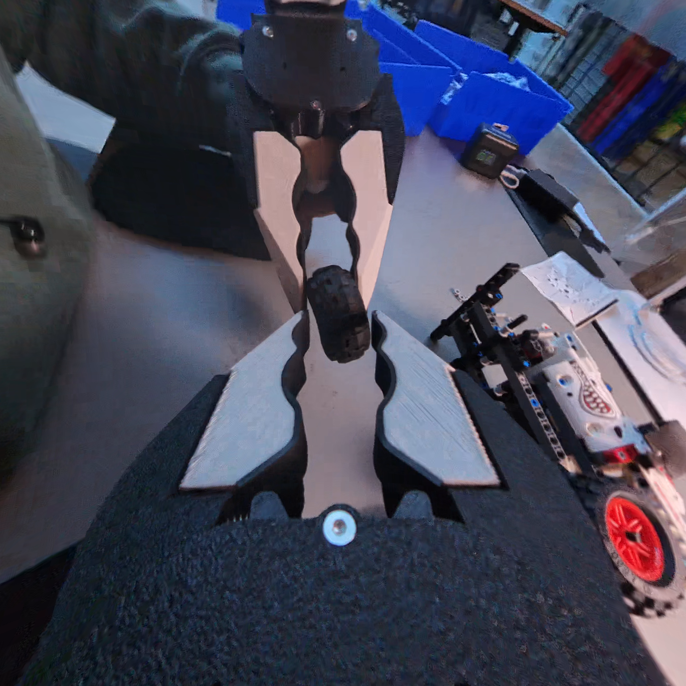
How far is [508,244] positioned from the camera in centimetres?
42.6

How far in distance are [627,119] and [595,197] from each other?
1.535 m

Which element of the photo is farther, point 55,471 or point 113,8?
point 113,8

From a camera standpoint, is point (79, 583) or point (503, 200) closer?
point (79, 583)

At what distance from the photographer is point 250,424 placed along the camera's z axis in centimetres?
7.6

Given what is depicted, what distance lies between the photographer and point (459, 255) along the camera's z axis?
37.3 cm

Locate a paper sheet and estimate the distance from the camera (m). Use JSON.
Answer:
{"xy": [568, 286], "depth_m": 0.410}

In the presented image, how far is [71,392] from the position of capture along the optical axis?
6.79 inches

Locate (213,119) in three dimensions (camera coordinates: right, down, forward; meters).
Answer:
(-0.112, -0.194, 0.249)

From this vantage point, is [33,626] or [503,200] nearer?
[33,626]

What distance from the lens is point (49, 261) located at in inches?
6.84

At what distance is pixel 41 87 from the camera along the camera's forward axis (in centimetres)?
33.3

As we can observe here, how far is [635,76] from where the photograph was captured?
3.319 meters

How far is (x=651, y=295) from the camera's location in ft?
6.377

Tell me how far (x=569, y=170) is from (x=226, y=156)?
410.4 centimetres

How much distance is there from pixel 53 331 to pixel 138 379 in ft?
0.167

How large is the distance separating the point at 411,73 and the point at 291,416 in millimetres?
505

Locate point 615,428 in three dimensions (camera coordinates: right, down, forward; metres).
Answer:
(0.165, 0.052, 0.174)
